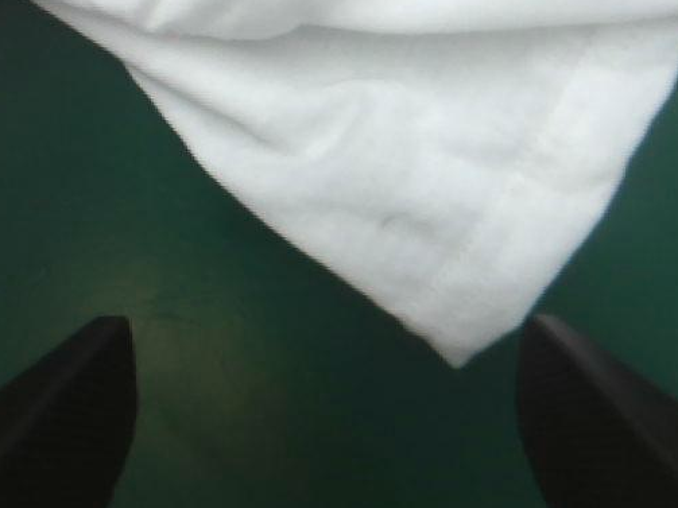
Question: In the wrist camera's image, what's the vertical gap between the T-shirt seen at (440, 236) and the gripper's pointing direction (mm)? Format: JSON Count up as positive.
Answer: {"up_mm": 12}

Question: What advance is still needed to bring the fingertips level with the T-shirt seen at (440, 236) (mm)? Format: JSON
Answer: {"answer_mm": 28}

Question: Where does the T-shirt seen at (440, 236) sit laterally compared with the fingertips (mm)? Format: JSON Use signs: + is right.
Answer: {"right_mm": 23}

